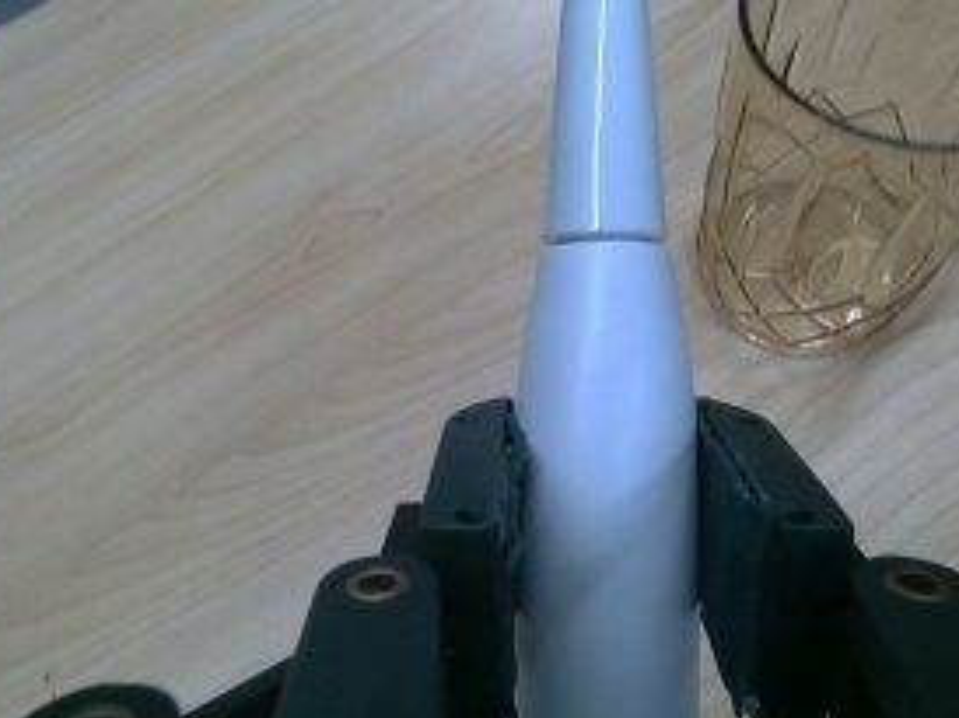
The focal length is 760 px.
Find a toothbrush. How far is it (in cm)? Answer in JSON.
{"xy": [607, 492], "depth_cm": 9.1}
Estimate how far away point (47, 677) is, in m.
0.225
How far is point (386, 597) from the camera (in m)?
0.070
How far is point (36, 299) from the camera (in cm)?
27.3
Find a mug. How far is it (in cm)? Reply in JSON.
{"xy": [876, 166], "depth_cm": 15.2}
